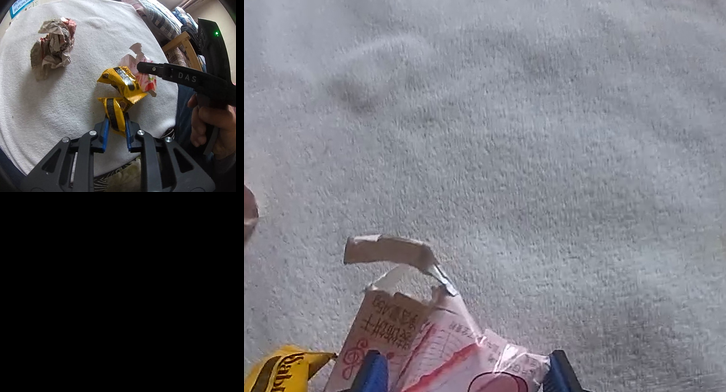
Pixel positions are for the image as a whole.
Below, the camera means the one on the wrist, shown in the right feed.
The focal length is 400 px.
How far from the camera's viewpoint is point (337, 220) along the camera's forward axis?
17.7 cm

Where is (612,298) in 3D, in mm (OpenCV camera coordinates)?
(45, 35, 133)

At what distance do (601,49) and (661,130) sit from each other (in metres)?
0.054

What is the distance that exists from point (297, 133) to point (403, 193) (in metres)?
0.090

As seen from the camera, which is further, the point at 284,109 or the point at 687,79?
the point at 284,109

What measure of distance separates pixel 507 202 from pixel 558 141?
3.5cm

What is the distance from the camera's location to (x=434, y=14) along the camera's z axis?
0.226 meters

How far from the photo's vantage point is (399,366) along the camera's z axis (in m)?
0.107

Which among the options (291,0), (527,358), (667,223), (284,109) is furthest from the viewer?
(291,0)

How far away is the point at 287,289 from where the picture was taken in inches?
6.60

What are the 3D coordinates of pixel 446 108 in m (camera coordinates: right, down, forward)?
(-0.018, -0.043, 0.189)

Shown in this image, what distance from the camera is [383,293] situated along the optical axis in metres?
0.122

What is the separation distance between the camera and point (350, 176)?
0.186 metres

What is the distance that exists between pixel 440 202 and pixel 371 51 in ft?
0.391

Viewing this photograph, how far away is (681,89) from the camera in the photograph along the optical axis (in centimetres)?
16.5

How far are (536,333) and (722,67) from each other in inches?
6.09

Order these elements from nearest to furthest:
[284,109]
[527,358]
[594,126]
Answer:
[527,358], [594,126], [284,109]

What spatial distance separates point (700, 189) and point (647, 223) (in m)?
0.028

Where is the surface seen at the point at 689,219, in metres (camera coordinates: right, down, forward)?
(0.078, 0.006, 0.139)

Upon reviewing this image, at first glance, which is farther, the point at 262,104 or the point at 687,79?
the point at 262,104

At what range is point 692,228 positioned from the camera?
0.449 ft

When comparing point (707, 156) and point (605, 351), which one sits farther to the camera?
point (707, 156)

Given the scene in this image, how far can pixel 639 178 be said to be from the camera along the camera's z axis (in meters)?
0.151
